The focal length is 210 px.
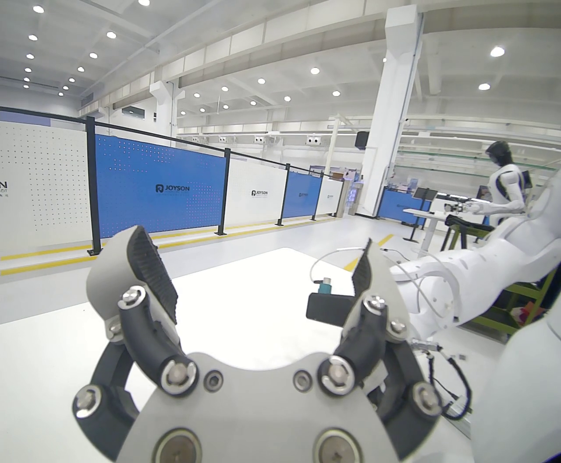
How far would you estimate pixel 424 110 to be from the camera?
6260mm

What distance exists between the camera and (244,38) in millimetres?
6377

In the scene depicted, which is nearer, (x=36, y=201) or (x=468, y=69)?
(x=36, y=201)

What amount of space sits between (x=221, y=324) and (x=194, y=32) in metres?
9.48

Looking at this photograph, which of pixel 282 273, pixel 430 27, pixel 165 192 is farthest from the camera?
pixel 430 27

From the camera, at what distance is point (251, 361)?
0.37 meters

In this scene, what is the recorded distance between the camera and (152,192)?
2.14 metres

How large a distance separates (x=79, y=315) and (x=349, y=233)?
14.164 ft

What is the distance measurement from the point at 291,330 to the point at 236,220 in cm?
283.9

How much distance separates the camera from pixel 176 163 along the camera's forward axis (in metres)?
2.24

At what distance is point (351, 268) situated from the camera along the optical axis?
254.5 cm

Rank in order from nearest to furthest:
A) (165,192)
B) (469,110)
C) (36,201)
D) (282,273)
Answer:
(282,273) → (36,201) → (165,192) → (469,110)

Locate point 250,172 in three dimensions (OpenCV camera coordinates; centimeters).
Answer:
(-23.0, -91.7, 312.4)

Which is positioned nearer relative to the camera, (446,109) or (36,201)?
(36,201)

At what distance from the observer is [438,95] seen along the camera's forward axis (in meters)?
6.03

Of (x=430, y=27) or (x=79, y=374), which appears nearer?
(x=79, y=374)

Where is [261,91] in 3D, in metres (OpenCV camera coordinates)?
(-0.156, -5.579, 8.068)

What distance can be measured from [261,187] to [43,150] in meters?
2.55

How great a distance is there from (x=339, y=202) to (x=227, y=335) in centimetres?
595.8

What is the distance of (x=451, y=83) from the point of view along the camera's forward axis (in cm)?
578.5

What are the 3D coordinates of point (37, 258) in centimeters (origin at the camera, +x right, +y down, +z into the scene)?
(-181.6, 19.8, 154.5)

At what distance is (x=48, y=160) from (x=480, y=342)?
3.61m

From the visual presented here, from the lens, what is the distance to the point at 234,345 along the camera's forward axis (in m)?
0.41
